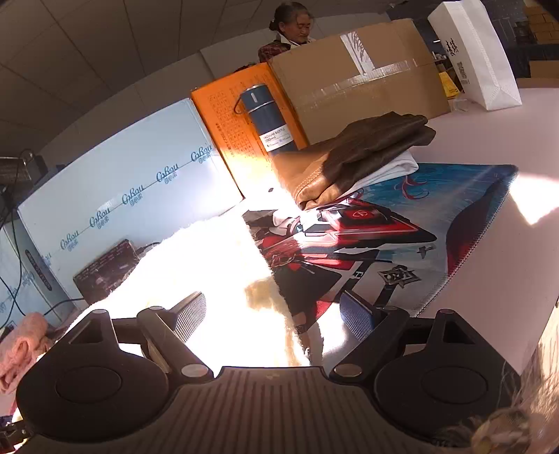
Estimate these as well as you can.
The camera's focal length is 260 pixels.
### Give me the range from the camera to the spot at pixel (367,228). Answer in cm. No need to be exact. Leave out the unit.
23

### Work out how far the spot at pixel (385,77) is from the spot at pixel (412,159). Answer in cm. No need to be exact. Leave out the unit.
35

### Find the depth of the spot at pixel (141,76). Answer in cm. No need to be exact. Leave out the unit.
313

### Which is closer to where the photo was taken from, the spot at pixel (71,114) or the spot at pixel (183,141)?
spot at pixel (183,141)

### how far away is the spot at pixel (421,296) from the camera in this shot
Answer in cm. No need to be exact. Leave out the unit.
13

